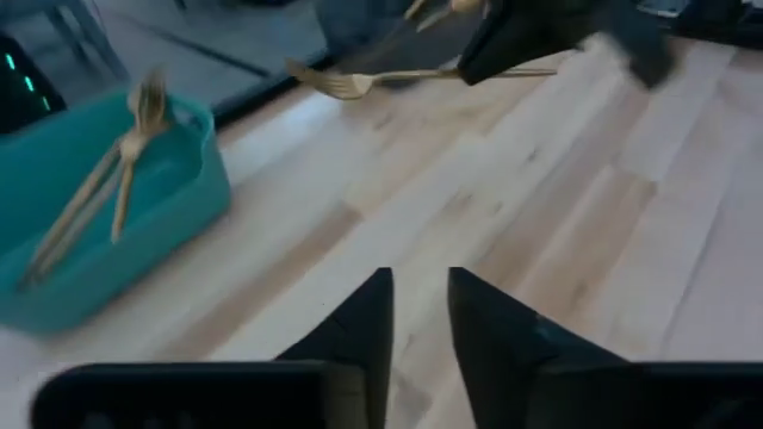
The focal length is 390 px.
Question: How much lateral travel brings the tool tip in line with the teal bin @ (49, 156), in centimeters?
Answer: Left 30.0 cm.

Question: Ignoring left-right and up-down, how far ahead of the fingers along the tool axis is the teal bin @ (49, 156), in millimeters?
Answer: 230 mm.

